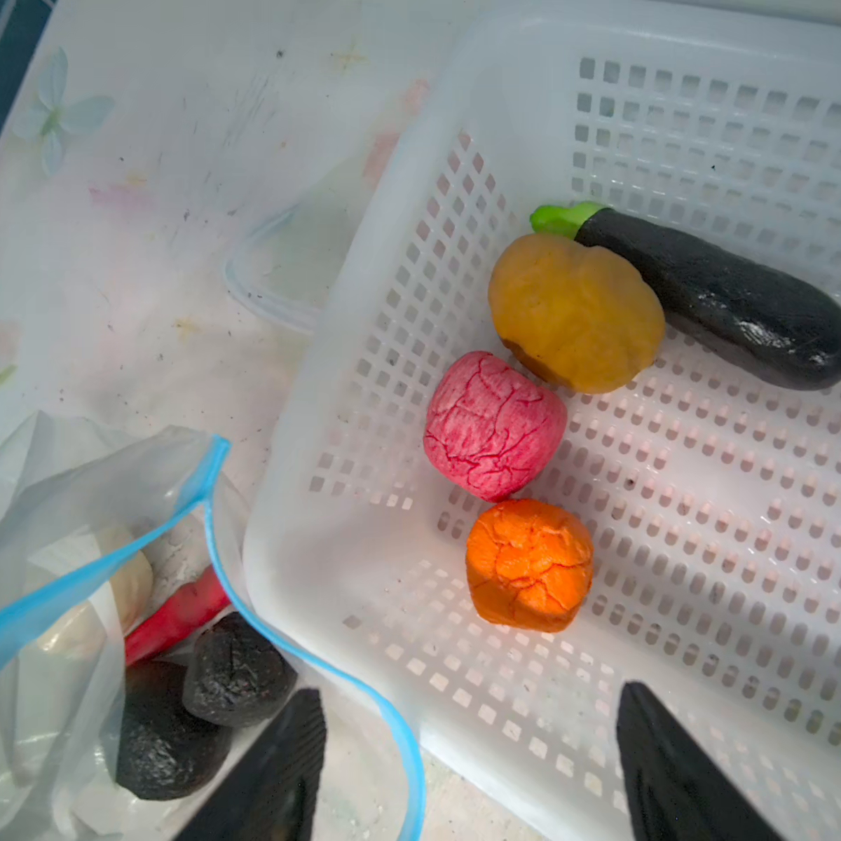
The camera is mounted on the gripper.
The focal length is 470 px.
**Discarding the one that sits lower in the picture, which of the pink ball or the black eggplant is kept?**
The black eggplant

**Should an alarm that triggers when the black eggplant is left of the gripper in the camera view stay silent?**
Yes

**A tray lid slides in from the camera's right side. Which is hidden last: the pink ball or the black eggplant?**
The pink ball

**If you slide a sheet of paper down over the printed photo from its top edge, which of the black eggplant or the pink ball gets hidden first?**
The black eggplant

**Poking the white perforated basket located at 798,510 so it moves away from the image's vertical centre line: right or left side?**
Left

